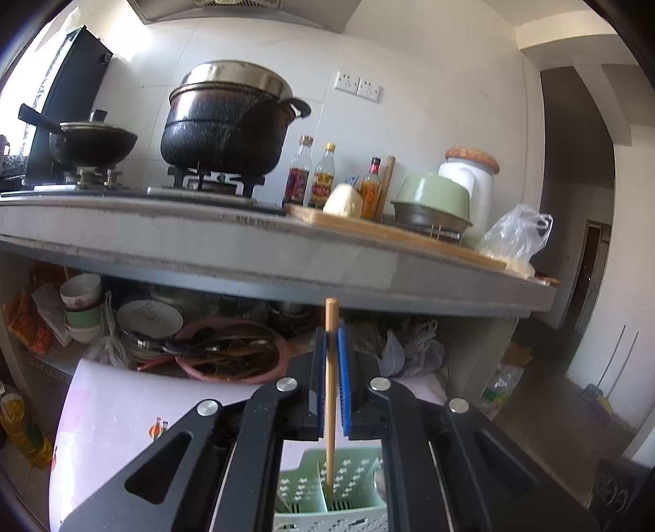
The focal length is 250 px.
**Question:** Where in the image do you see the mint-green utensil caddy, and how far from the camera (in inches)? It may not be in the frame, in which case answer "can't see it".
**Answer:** x=352, y=479, 7.9 in

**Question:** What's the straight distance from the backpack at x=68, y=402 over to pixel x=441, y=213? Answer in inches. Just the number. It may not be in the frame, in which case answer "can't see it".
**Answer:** can't see it

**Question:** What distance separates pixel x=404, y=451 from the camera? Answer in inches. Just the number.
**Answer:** 2.0

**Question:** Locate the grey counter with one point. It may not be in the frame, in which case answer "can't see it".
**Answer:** x=246, y=245

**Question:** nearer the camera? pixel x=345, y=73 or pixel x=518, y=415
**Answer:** pixel x=345, y=73

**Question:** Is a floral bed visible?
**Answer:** no

